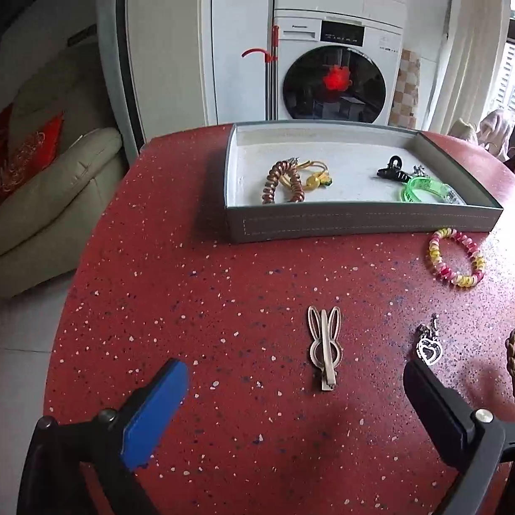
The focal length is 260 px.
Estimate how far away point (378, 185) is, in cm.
26.3
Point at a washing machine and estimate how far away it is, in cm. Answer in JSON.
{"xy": [349, 74], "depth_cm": 86.7}
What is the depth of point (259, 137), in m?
0.316
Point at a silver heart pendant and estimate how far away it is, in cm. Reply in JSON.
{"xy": [428, 350], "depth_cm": 14.8}
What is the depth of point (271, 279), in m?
0.184
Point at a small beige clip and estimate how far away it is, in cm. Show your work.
Location: (324, 328)
Endpoints: (309, 348), (341, 347)
Size in the image = sqrt((341 - 309)^2 + (348 - 347)^2) = 32 px
Actual size ≈ 1.9 cm
Distance from the camera = focal length * actual size / size in the image = 260 * 1.9 / 32 = 15.4 cm
